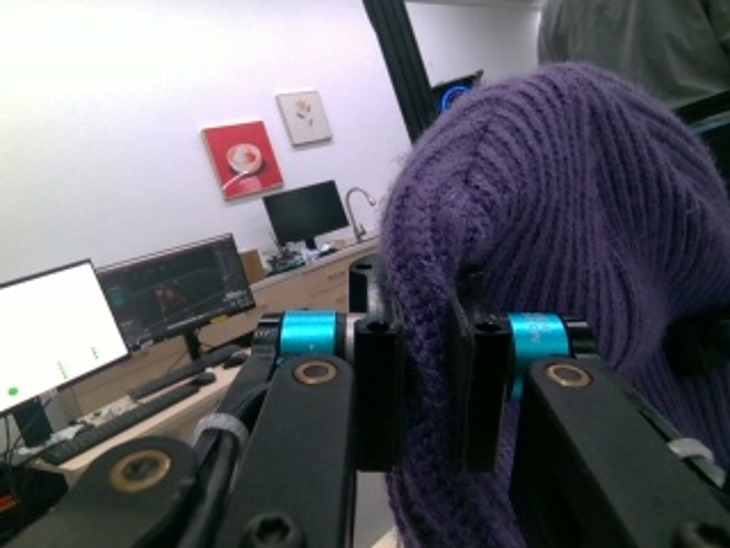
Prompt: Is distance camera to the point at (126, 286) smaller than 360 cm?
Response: yes

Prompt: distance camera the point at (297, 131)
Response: 368.6 cm

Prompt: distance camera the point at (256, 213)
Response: 345.9 cm

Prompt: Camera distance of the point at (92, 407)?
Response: 227.3 cm

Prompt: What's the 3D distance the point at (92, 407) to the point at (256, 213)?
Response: 165.5 cm

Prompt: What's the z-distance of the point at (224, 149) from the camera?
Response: 337.3 cm

